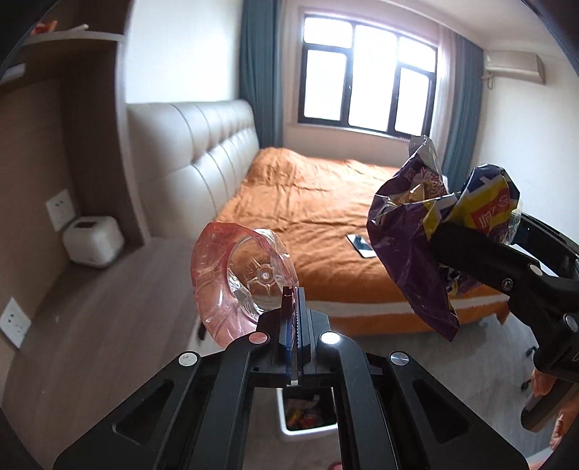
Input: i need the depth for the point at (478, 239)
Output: The depth is 67 millimetres.
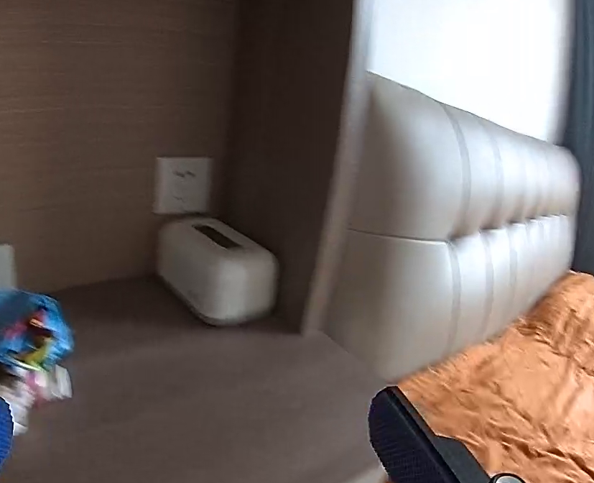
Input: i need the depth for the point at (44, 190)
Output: The depth is 492 millimetres.
